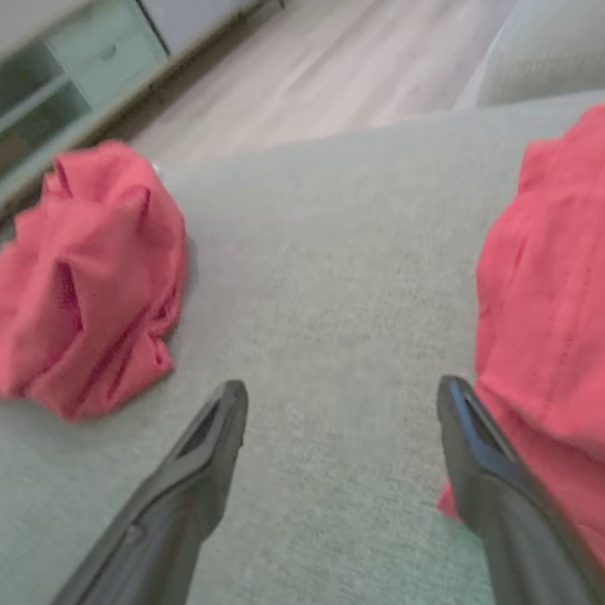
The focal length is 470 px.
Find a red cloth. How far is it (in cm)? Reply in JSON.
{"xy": [55, 325], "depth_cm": 20.9}
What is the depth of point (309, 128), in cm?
134.9
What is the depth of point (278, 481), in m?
0.174
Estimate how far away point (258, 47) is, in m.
2.217
